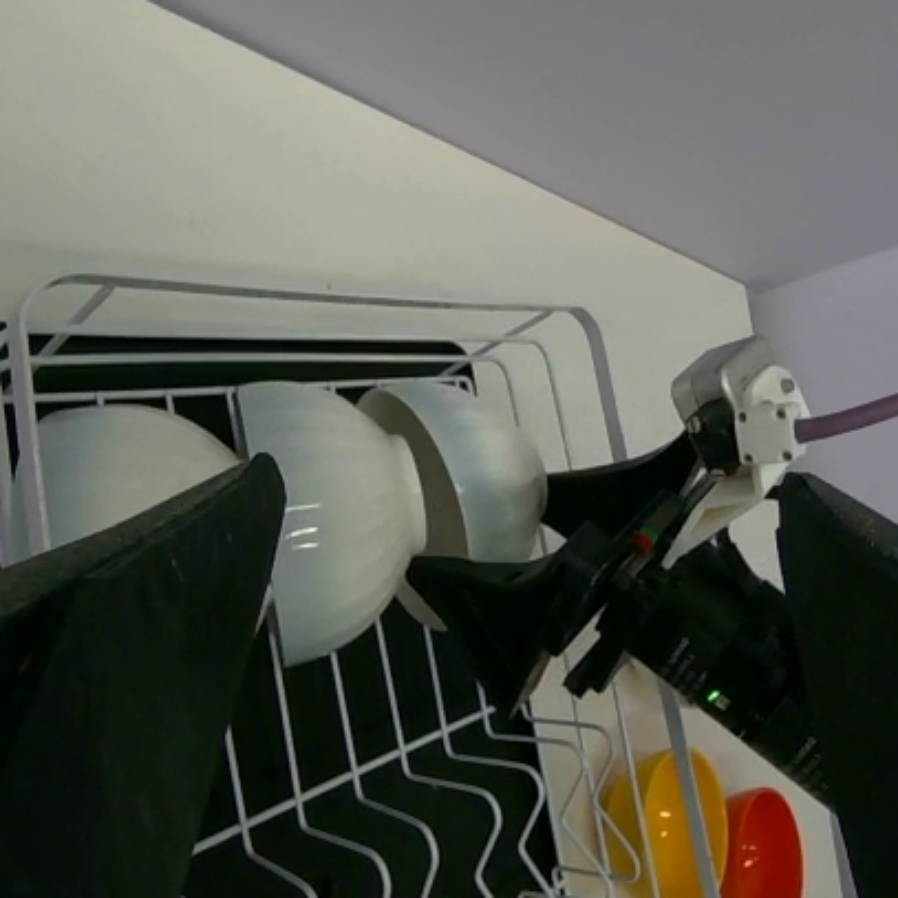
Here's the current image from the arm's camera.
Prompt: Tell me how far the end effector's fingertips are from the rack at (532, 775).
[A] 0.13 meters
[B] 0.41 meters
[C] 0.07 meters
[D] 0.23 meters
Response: [B] 0.41 meters

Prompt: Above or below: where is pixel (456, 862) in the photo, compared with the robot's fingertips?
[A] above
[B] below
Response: [B] below

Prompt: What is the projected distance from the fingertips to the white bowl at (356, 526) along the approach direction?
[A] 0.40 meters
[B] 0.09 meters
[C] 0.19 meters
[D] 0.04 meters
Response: [B] 0.09 meters

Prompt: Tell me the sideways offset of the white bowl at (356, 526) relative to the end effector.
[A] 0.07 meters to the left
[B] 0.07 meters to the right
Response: [A] 0.07 meters to the left

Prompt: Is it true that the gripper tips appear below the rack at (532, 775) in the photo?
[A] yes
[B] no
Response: [B] no

